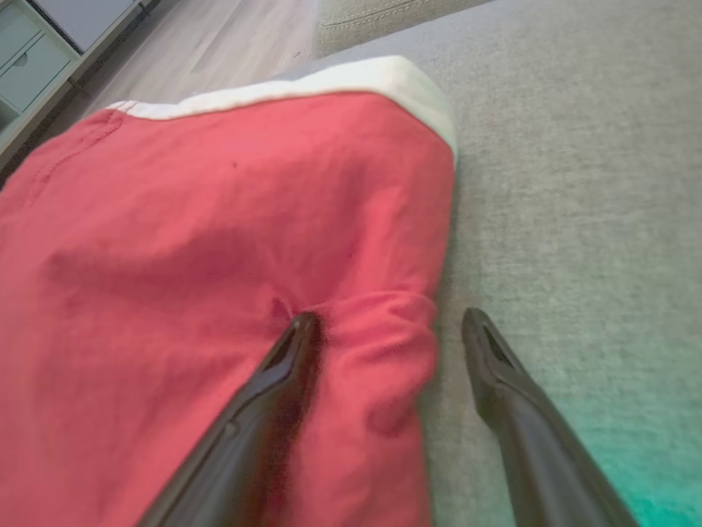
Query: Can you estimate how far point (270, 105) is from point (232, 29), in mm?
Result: 1895
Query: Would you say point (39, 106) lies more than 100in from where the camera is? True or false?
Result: False
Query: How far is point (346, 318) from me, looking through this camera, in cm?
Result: 9.4
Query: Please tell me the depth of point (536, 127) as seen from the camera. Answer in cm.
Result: 12.5
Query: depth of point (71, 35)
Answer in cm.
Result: 187.1
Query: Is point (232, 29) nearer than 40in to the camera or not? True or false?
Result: False
